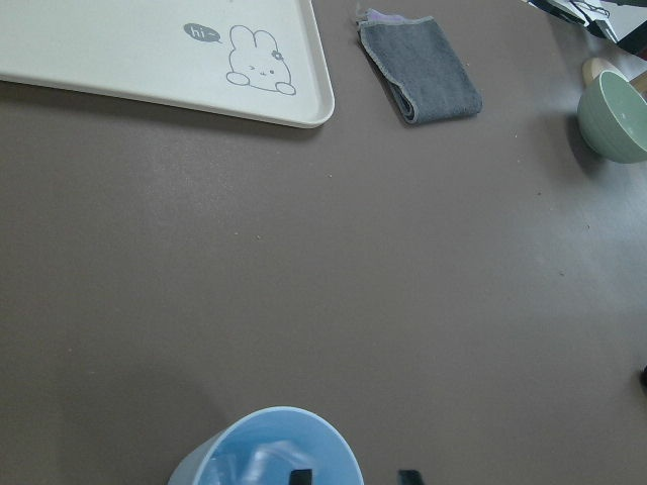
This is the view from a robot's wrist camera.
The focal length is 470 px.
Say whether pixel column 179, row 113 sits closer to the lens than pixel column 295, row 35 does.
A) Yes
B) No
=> A
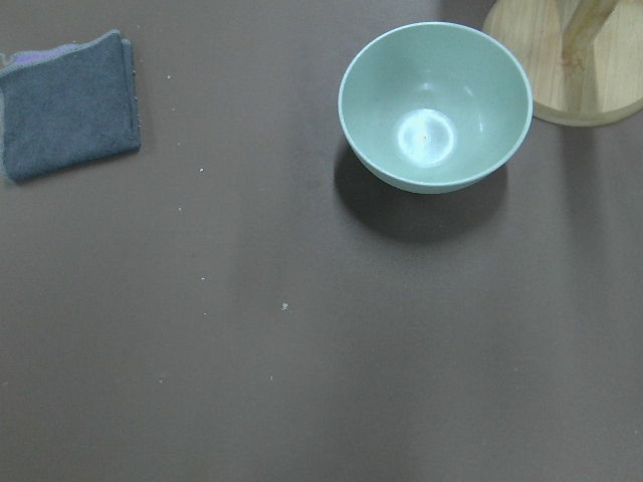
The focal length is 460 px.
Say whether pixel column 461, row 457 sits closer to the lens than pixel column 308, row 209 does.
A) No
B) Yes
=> B
